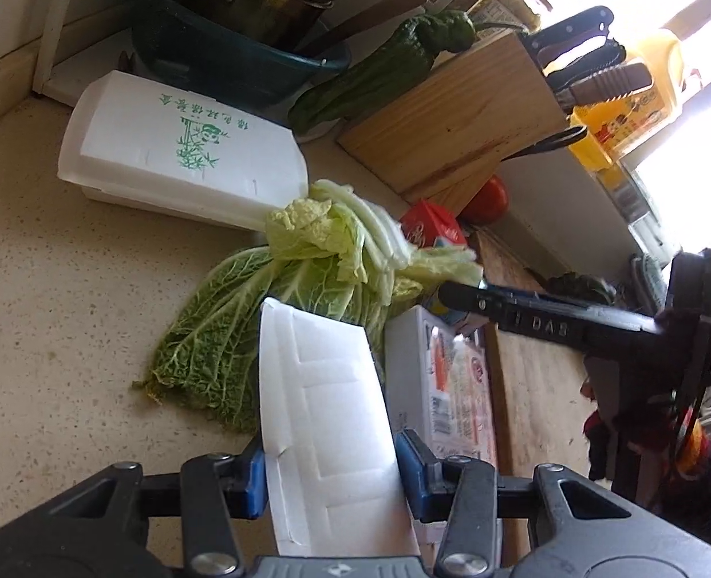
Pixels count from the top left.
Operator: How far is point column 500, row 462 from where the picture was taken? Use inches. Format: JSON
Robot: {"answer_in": 12.0}
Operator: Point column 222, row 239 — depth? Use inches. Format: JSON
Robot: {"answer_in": 10.6}
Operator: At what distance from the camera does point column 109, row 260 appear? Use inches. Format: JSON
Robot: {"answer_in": 8.2}
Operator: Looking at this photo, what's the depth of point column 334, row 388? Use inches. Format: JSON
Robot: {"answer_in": 5.1}
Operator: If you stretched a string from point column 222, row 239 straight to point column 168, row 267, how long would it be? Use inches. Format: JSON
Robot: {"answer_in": 1.9}
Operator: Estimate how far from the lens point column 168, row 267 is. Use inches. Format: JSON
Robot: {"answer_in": 9.1}
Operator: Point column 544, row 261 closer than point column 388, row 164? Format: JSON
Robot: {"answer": false}
